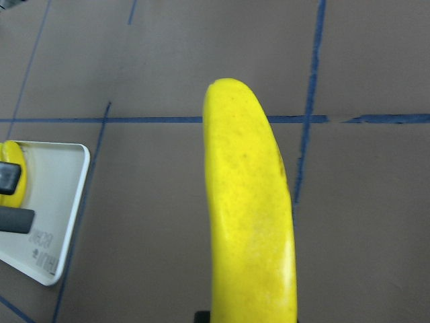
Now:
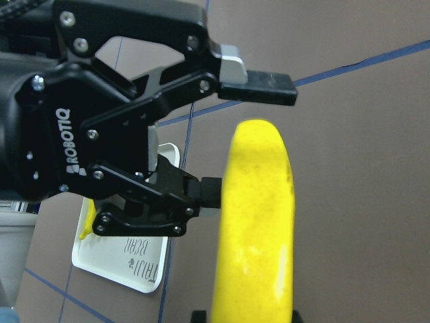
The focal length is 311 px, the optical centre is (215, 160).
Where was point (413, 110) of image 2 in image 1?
hidden
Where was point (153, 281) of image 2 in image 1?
[53, 274]
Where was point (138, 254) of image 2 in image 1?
[42, 246]
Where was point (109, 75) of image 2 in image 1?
moved
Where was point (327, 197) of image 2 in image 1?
[202, 227]
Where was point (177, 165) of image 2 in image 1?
[86, 166]
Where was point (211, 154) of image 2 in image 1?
[118, 164]
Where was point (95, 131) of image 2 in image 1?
out of view
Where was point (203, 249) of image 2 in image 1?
[101, 253]
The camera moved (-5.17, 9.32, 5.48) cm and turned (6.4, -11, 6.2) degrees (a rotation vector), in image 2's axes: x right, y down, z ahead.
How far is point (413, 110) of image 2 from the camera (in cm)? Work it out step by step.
In image 1: hidden, so can't triangulate
Depth by eye: about 30.8 cm
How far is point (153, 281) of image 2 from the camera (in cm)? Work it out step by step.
In image 1: (53, 274)
Lens distortion: small
Without the rotation = (53, 274) rotated by (-6.4, 11, -6.2) degrees = (131, 319)
Disparity in y = 319 - 281 = 38 px
Pixels from centre = 319 - 160 = 159 px
Depth = (focal length * move down - pixels from centre * move ahead) / disparity = (311 * 9.32 - 159 * 5.48) / 38 = (2898.52 - 871.32) / 38 = 2027.2 / 38 = 53.3 cm
